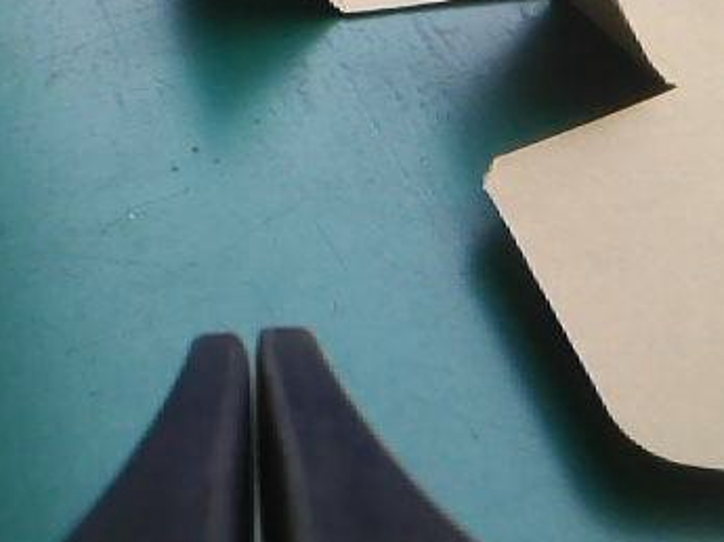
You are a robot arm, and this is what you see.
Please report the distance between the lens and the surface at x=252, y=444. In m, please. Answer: Roughly 0.101 meters.
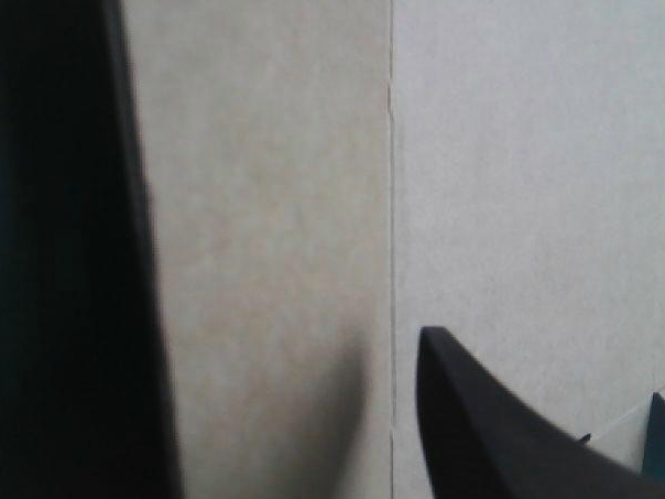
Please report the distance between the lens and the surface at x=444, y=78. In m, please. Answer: Roughly 0.175 meters.
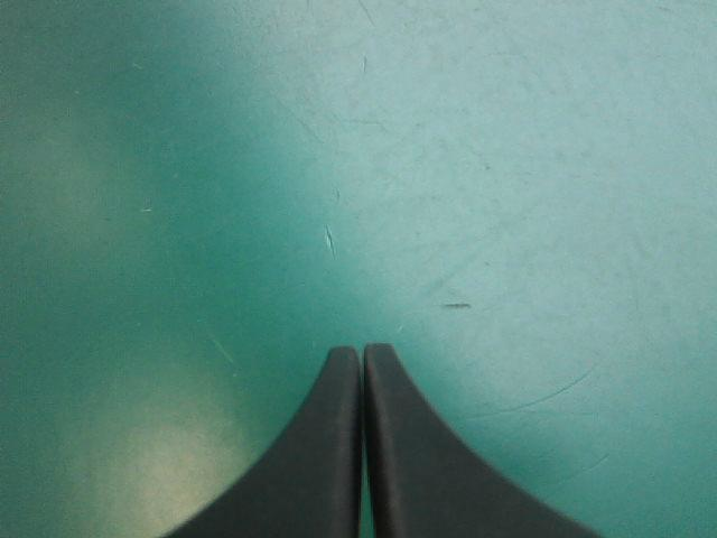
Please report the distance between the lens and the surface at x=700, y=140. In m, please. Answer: Roughly 0.198 meters.
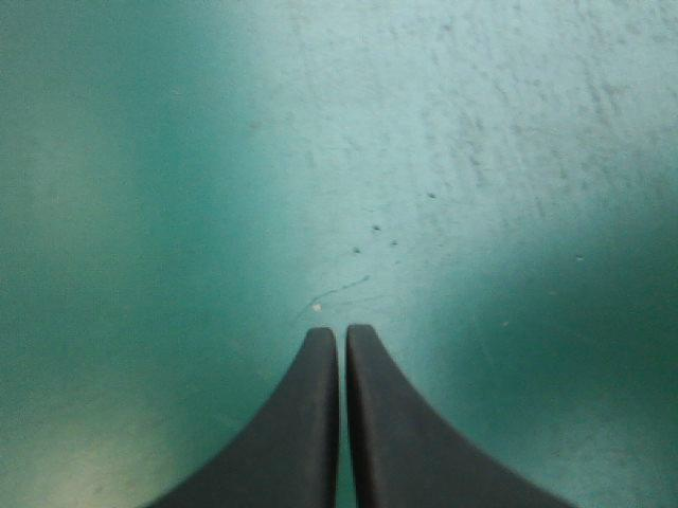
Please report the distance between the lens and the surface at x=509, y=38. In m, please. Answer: Roughly 0.277 meters.
